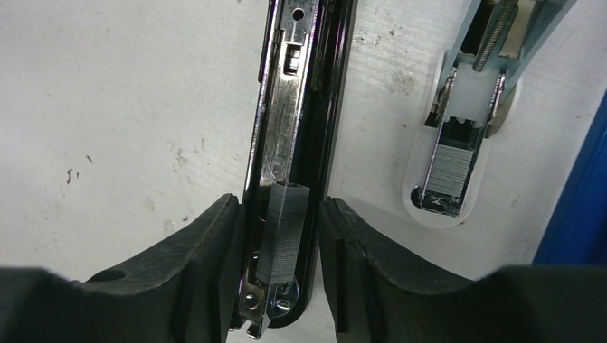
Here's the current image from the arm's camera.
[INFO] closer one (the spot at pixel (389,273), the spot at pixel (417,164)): The spot at pixel (389,273)
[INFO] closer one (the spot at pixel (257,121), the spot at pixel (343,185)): The spot at pixel (257,121)
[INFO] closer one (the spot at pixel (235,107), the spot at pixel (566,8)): The spot at pixel (566,8)
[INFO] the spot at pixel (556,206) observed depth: 0.151 meters
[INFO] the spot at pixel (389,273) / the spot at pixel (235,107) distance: 0.117 meters
